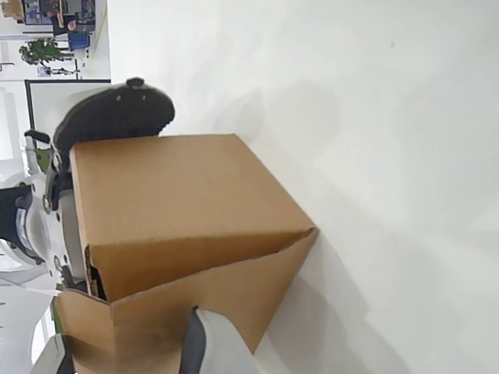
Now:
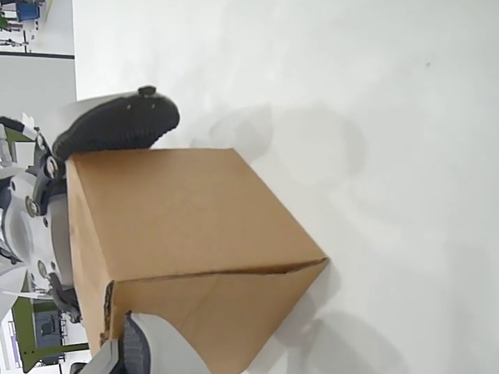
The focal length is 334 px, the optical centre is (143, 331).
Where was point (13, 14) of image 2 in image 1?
[65, 44]
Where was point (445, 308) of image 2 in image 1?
[422, 281]
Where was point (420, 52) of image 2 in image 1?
[383, 18]
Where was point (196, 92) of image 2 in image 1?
[203, 90]
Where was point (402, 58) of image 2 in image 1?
[369, 28]
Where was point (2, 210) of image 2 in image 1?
[25, 211]
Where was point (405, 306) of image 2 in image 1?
[385, 284]
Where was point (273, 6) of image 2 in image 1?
[261, 1]
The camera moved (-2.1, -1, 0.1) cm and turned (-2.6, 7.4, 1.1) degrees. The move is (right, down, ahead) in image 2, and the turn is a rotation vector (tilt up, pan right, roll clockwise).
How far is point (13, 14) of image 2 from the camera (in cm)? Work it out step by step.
Same point in image 1: (65, 44)
Lens distortion: too large to triangulate
Estimated depth ≈ 378.1 cm
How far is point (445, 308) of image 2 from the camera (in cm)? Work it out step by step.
Same point in image 1: (422, 281)
Lens distortion: too large to triangulate
Estimated depth ≈ 7.7 cm
